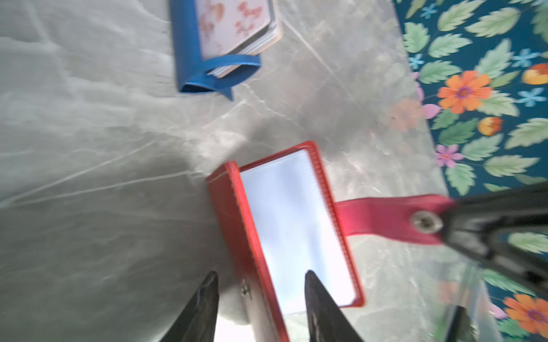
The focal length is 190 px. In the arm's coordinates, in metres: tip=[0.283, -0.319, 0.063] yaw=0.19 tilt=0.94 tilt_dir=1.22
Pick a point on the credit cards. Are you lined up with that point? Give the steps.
Credit cards: pixel (234, 23)
Spot straight below the gripper: (226, 266)
Offset right in the picture ≈ -0.026 m, after correcting for the viewing angle (in raw pixels, the point is right of the landing spot)
Offset up in the picture ≈ 0.137 m
Picture right, in the arm's axes = (cos(yaw), sin(yaw)) = (cos(0.19), sin(0.19)) = (0.982, 0.189)
Picture up, in the arm's axes = (-sin(yaw), cos(yaw)) = (-0.189, 0.982)
Move = offset right × picture right + offset up × picture up = -0.026 × (0.982, 0.189) + 0.137 × (-0.189, 0.982) = (-0.051, 0.130) m
Goal = tip + move = (0.283, -0.319) + (-0.051, 0.130) = (0.232, -0.189) m
Length of the move = √((-0.051)² + 0.130²) = 0.140 m
Lined up (within 0.02 m)? 0.140 ≥ 0.02, so no
